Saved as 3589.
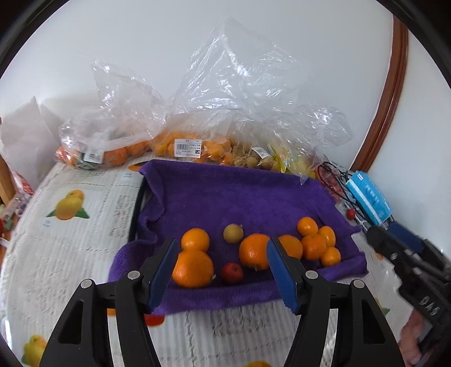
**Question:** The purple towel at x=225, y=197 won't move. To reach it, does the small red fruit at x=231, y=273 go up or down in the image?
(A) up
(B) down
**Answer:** (A)

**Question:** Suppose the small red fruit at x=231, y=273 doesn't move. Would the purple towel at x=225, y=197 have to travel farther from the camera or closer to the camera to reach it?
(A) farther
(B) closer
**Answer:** (B)

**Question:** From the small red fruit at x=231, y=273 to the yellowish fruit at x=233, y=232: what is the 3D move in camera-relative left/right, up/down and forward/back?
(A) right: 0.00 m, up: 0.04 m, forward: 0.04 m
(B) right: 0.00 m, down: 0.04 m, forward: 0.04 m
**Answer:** (A)

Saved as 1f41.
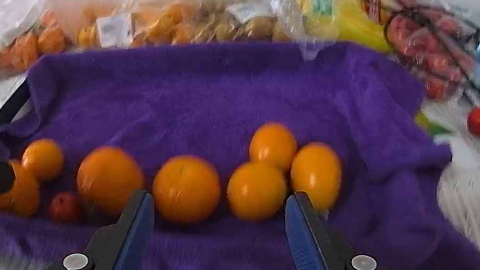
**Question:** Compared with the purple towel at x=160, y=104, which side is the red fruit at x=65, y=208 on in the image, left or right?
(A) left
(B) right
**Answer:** (A)

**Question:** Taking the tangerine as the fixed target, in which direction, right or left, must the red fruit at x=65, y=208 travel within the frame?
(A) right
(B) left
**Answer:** (A)

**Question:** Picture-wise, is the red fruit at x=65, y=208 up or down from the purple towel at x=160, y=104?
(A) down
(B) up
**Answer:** (A)

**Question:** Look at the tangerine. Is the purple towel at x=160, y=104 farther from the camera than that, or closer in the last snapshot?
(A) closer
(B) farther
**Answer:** (B)

